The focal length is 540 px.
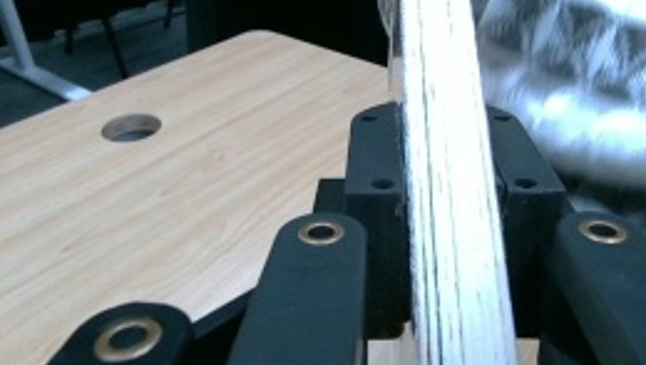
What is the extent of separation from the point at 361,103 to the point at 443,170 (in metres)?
0.462

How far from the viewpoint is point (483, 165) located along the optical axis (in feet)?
0.259

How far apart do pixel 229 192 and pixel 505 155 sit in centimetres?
34.6

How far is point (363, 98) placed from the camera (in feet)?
1.784

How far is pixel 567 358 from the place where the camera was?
73 millimetres

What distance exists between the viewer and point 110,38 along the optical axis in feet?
6.045

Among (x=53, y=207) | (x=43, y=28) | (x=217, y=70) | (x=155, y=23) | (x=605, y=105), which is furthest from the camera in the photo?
(x=155, y=23)

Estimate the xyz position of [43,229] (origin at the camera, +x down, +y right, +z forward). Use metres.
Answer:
(0.031, -0.185, 0.389)

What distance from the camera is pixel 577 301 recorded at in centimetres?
6.6

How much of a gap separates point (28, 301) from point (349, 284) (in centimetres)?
32.9

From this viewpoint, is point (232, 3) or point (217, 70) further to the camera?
point (232, 3)

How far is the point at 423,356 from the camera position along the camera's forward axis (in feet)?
0.218

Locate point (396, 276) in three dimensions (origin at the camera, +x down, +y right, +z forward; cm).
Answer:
(1.5, 1.2, 8.4)

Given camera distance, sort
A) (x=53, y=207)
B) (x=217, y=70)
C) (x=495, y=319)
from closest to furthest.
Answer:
(x=495, y=319) < (x=53, y=207) < (x=217, y=70)

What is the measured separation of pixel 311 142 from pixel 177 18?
6.859ft

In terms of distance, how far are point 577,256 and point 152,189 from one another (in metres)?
0.389

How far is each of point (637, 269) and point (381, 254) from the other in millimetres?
36

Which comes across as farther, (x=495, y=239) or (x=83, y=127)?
(x=83, y=127)

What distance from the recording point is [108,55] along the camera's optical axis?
2.080 metres

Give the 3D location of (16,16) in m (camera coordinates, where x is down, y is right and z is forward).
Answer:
(-0.542, -0.983, 1.855)

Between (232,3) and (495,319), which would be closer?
(495,319)

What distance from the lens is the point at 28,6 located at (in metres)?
2.074

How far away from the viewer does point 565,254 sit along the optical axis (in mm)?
70
